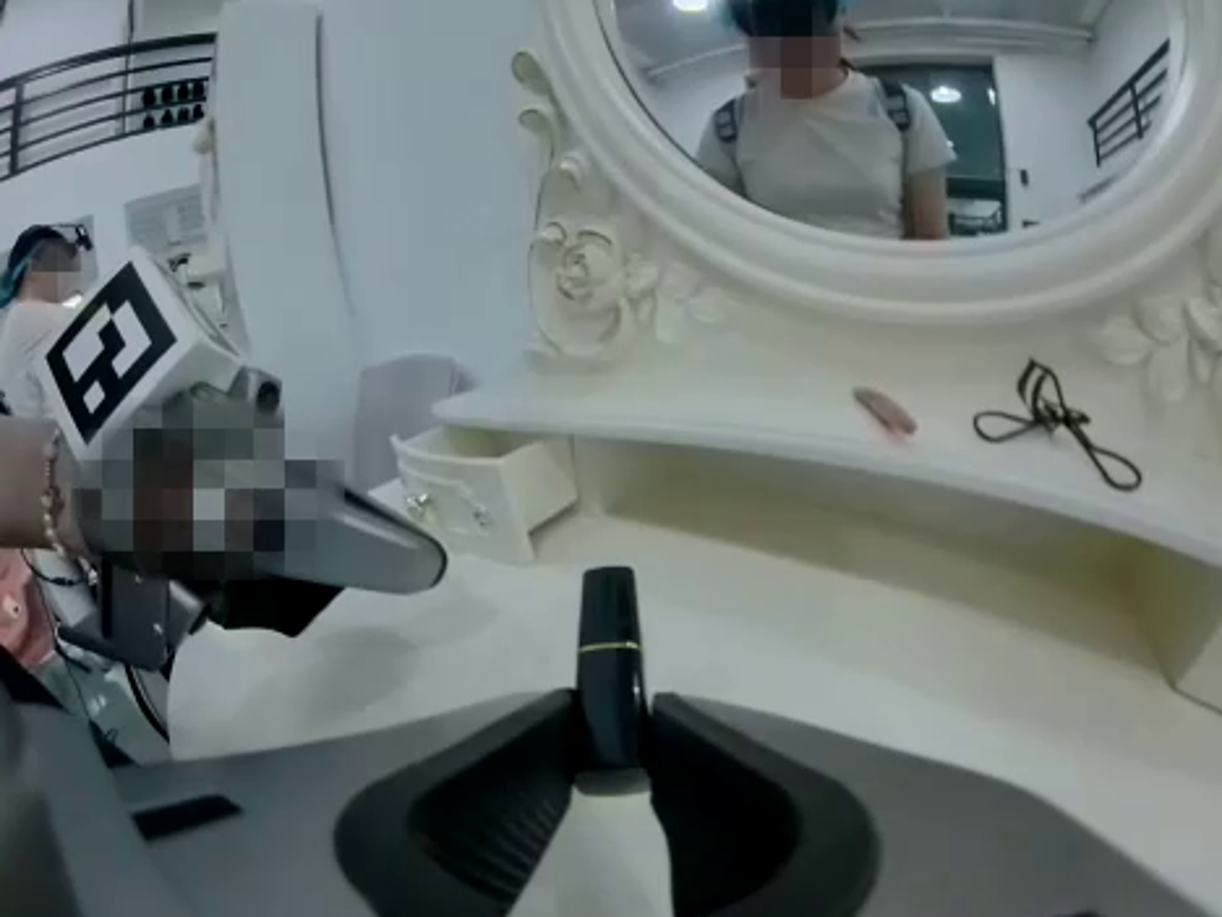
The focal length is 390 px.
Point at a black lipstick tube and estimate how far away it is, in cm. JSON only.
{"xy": [609, 662], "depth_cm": 11.3}
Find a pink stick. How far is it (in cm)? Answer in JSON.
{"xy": [883, 408], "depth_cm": 17.7}
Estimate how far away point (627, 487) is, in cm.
32.0
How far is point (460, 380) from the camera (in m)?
0.578
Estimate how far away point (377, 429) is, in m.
0.758
